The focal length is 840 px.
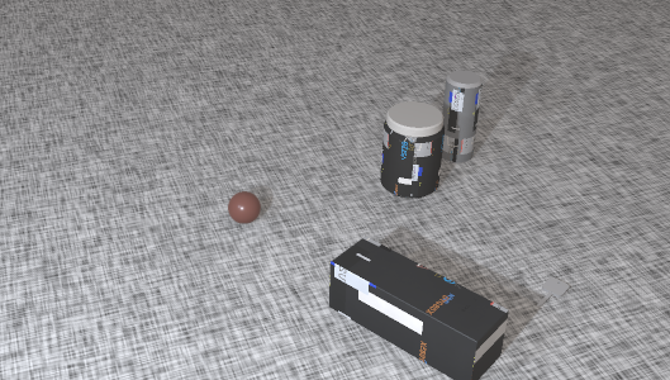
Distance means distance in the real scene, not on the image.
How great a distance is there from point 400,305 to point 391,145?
0.984ft

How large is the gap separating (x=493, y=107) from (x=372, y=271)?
57.2cm

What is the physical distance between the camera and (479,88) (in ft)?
3.914

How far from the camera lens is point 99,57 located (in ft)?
5.000

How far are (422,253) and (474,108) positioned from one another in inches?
10.01

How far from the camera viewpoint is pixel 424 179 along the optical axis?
1.159 m

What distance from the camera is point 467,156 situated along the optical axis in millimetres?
1253

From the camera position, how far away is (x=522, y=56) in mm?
1584

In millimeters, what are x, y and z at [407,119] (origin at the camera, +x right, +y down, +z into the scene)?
(98, -95, 1133)

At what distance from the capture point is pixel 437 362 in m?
0.905

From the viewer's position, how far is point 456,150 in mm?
1241

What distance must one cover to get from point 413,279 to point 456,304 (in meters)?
0.059

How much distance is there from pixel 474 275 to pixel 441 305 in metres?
0.162

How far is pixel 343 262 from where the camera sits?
3.120ft

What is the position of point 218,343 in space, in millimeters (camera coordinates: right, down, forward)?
(-127, 169, 939)

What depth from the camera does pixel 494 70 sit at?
1530 millimetres

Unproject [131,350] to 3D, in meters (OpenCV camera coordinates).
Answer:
(-0.220, 0.173, 0.929)
